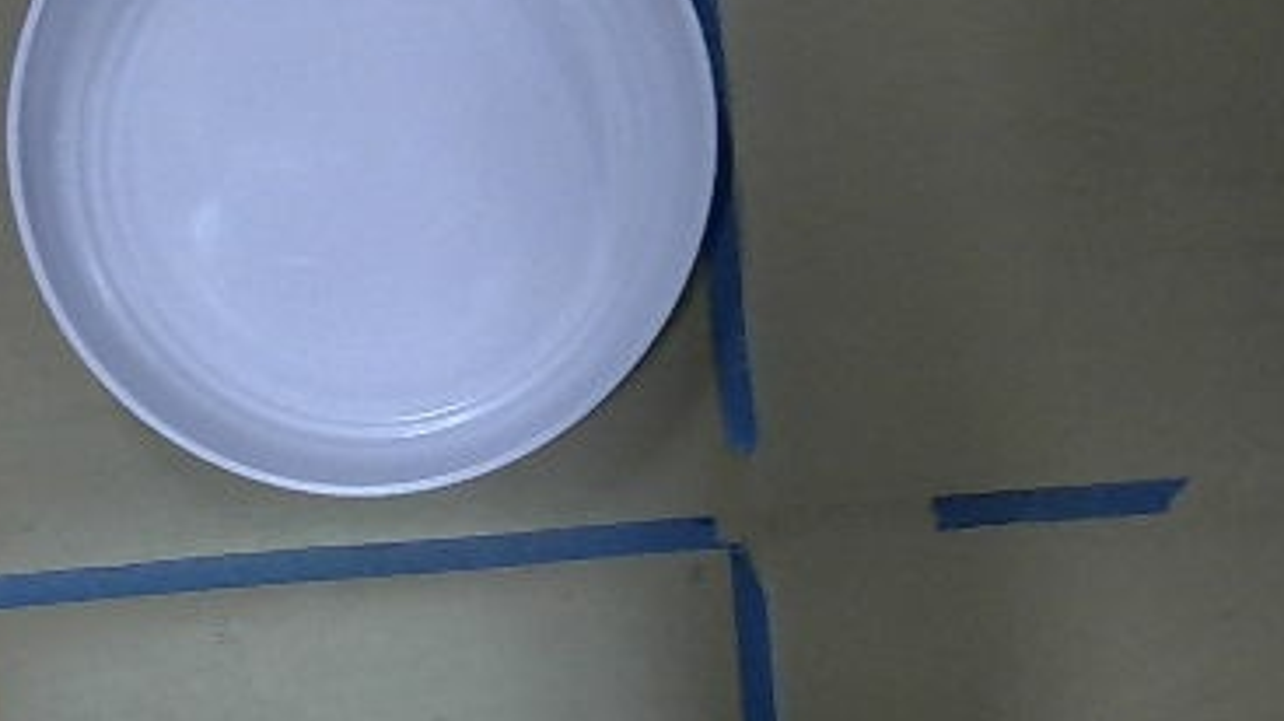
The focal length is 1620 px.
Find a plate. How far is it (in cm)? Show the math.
Position in the image: (365, 120)
Opposite edges: (8, 138), (715, 138)
Apparent span = 715 - 8 = 707 px
True span ≈ 20.2 cm
Depth = focal length * true span / apparent span = 1620 * 20.2 / 707 = 46.3 cm
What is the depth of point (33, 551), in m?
0.490
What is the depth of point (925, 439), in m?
0.480
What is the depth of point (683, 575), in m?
0.484
